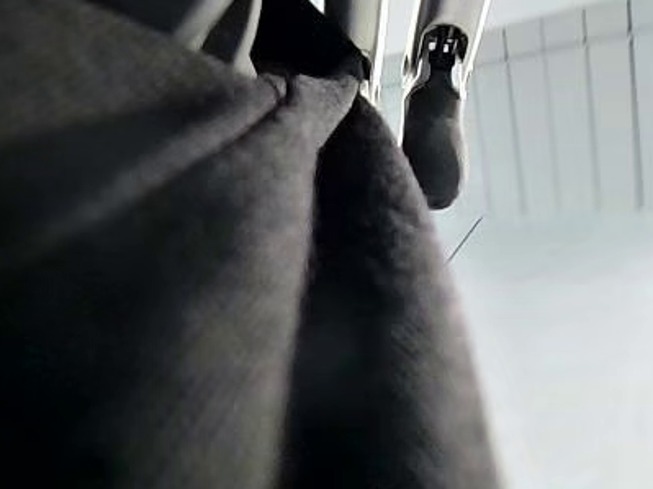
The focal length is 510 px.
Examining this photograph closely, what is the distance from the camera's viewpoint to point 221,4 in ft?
0.279

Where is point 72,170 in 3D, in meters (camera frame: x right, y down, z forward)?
(-0.028, -0.008, 0.056)

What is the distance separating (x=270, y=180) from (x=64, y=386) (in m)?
0.041

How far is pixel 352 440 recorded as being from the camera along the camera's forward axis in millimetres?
56

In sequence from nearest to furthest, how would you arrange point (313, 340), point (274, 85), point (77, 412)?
1. point (77, 412)
2. point (313, 340)
3. point (274, 85)

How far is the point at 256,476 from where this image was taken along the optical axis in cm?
4.7

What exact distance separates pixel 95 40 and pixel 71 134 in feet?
0.044

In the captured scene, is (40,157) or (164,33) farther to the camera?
(164,33)

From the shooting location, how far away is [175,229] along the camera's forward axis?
6.1cm

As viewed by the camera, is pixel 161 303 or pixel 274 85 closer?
pixel 161 303

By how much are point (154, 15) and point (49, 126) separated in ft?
0.098

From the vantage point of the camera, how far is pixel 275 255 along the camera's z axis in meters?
0.069

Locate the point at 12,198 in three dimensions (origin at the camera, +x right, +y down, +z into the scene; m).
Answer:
(-0.034, -0.005, 0.054)

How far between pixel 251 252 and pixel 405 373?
0.080ft

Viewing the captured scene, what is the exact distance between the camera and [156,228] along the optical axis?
60 mm

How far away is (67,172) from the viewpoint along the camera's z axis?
56 mm

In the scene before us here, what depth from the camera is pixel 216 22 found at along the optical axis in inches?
3.50

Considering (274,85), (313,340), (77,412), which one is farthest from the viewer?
(274,85)

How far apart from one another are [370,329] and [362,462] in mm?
18

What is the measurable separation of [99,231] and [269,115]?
39 millimetres

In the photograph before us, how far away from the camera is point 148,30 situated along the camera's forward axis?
7.0 cm

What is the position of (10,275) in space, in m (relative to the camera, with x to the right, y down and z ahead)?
(-0.032, 0.003, 0.052)
